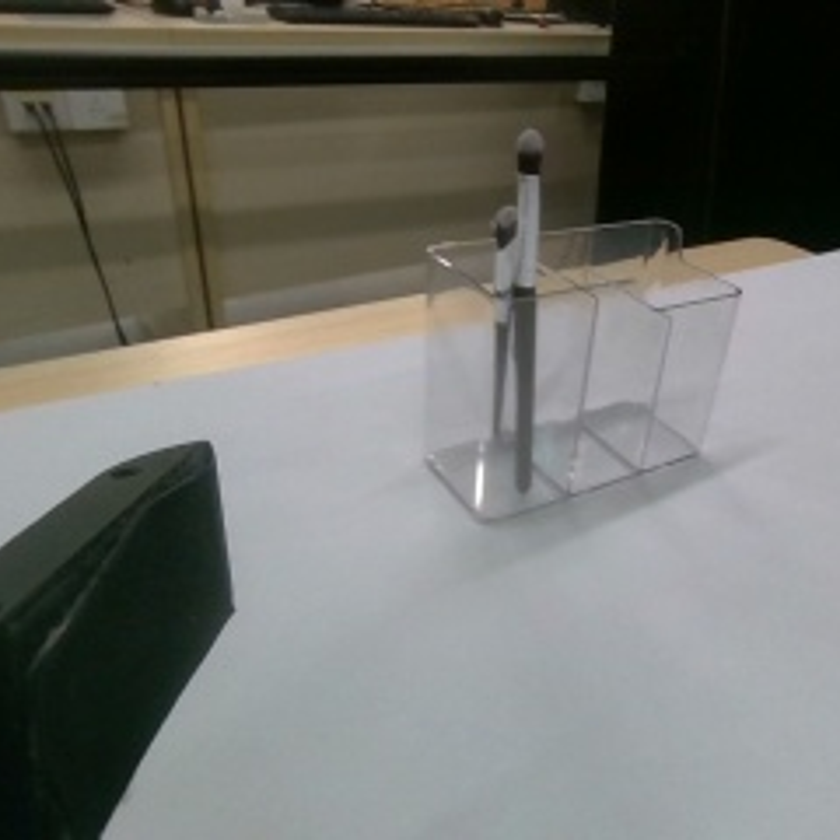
**Can you estimate how wide the organizer actually is (mm)?**
135

